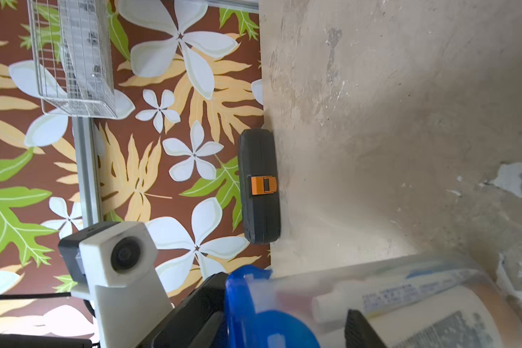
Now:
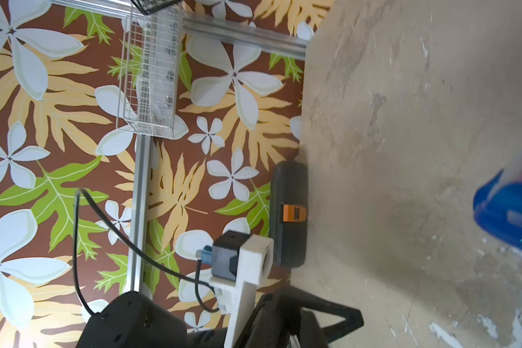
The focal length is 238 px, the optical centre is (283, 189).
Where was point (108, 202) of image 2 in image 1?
[52, 199]
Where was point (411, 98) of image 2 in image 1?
[369, 22]
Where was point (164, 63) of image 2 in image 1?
[81, 22]
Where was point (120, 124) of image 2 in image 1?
[48, 108]
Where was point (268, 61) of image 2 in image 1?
[217, 18]
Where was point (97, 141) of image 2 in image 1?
[24, 131]
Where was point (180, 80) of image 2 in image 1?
[115, 48]
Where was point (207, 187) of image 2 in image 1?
[167, 169]
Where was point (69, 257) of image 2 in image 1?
[17, 266]
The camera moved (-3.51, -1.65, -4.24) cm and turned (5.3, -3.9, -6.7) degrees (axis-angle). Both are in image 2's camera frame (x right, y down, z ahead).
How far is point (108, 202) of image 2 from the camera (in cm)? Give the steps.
In image 1: (52, 199)
Lens distortion: small
With the camera's turn undone = (52, 199) rotated by (-5.3, 3.9, 6.7) degrees = (80, 195)
Shift in x = 80 - 108 = -28 px
Pixels from centre = 80 - 283 = -203 px
Depth = (focal length * move right - pixels from centre * move ahead) / shift = (238 * (-3.51) - (-203) * (-4.24)) / (-28) = (-835.38 - 860.72) / (-28) = -1696.1 / (-28) = 60.6 cm
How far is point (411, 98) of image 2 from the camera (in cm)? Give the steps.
In image 1: (369, 22)
Lens distortion: small, but non-square pixels can throw off triangulation
Depth: about 26.9 cm
